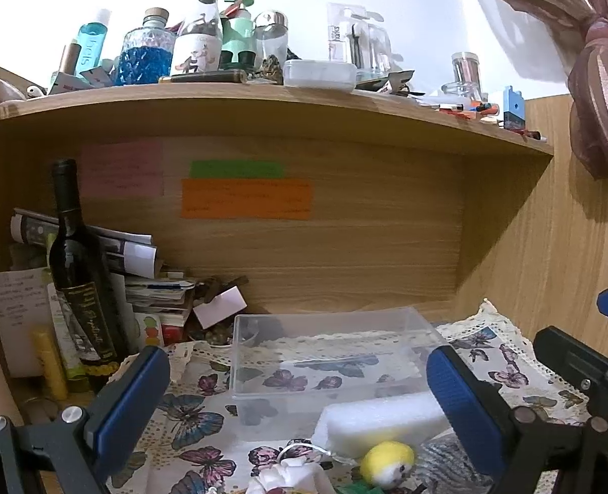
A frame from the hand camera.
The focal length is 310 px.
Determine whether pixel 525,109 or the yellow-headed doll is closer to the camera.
Looking at pixel 525,109 and the yellow-headed doll, the camera sits closer to the yellow-headed doll.

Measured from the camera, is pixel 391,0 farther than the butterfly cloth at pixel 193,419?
yes

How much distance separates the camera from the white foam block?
The white foam block has a depth from the camera of 21.9 cm.

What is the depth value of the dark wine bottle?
Looking through the camera, the dark wine bottle is about 25.8 cm away.

